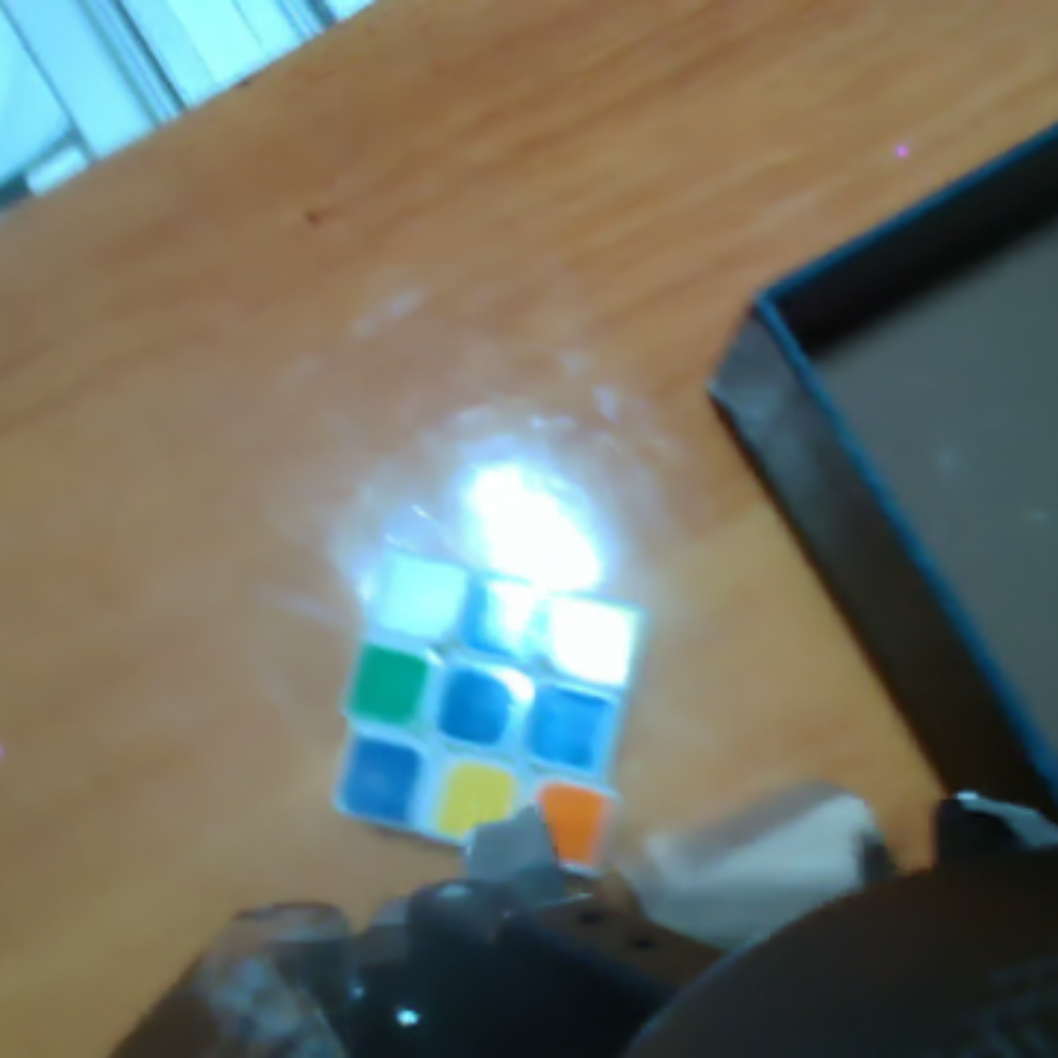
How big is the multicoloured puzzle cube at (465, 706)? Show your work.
Real size ≈ 5.5 cm
Edges: (349, 678), (615, 743)
Size in pixels = sqrt((615 - 349)^2 + (743 - 678)^2) = 274 px
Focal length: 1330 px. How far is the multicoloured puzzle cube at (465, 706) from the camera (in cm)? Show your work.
Distance = focal length * real size / size in pixels = 1330 * 5.5 / 274 = 26.7 cm
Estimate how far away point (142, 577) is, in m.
0.327
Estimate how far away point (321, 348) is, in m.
0.334
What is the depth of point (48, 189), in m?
0.341
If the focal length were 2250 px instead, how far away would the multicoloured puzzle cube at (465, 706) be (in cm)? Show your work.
Distance = focal length * real size / size in pixels = 2250 * 5.5 / 274 = 45.2 cm
